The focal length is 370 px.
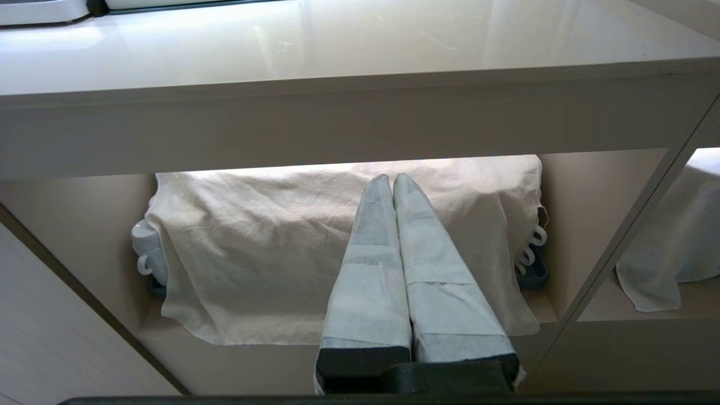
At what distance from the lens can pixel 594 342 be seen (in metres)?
0.749

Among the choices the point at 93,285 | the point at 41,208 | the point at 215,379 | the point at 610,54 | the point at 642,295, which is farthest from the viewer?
the point at 215,379

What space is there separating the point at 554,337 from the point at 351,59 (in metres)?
0.673

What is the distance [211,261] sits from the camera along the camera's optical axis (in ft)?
2.247

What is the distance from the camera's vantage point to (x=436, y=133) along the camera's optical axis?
391 millimetres

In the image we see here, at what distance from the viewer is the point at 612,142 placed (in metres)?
0.407

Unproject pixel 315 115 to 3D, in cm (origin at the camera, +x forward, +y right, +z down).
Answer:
(37.1, -4.7, -9.5)

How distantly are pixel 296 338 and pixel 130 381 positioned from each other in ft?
1.418

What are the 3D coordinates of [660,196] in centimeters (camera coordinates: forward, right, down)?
(46.6, 38.1, -1.5)

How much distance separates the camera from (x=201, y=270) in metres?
0.691

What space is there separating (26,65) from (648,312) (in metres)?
1.030

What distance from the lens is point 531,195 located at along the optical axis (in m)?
0.653

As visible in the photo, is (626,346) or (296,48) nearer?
(296,48)

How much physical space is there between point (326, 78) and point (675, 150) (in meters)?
0.404

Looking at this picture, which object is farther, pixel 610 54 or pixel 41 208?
pixel 41 208

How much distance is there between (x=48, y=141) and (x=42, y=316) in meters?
0.389

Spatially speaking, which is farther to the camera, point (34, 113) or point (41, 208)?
point (41, 208)

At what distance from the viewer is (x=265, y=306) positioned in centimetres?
71.9

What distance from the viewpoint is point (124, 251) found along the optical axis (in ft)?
2.213

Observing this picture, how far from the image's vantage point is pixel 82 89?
349 mm

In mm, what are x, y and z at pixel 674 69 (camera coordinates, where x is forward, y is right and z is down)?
(340, 291, -130)

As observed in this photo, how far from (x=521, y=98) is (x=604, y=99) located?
0.086 m

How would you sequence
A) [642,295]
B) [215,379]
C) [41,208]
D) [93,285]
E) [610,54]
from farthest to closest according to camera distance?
[215,379]
[642,295]
[93,285]
[41,208]
[610,54]
